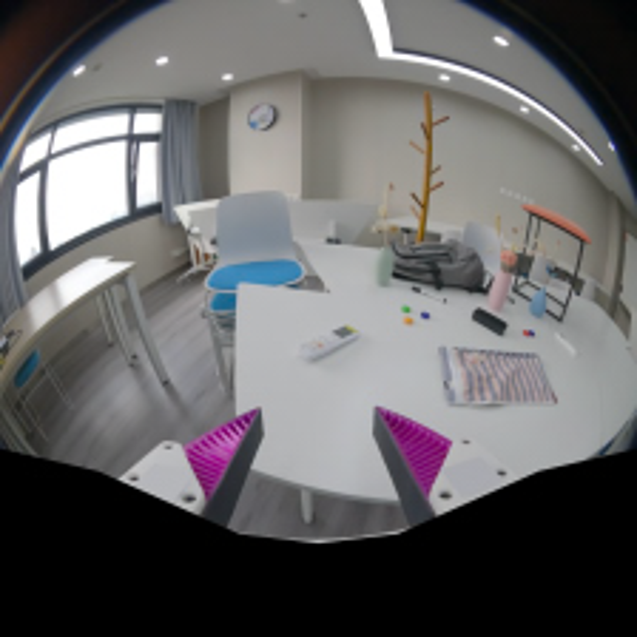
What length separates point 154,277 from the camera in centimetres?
267.6

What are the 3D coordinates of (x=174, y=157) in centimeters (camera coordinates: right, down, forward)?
(-172.7, -191.6, 212.0)

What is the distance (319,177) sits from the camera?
264.1cm

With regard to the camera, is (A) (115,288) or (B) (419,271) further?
(A) (115,288)

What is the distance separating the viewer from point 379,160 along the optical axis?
2360mm

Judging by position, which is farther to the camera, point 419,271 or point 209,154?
point 209,154

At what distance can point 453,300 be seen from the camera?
0.84 m

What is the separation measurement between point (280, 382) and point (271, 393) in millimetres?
34

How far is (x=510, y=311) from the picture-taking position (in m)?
0.79

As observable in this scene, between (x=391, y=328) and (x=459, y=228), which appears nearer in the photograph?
(x=391, y=328)

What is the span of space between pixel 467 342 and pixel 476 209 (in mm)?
2604

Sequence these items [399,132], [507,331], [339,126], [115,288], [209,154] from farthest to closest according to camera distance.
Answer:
[209,154] → [339,126] → [399,132] → [115,288] → [507,331]

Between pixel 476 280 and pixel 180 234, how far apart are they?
3477mm

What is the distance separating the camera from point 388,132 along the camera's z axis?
2.14 metres

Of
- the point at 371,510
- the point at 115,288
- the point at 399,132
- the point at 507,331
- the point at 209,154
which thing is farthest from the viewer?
the point at 209,154

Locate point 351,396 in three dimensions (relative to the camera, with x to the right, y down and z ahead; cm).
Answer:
(6.2, 15.2, 46.0)

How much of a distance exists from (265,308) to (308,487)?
0.54 metres

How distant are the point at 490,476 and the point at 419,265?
94.5 cm

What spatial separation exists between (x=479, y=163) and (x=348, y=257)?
2.40m

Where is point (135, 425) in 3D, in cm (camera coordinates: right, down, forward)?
(-112.1, 65.6, 108.5)

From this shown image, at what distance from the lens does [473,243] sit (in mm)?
1601

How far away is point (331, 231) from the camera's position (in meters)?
1.76

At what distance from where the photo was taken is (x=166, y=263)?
111.51 inches
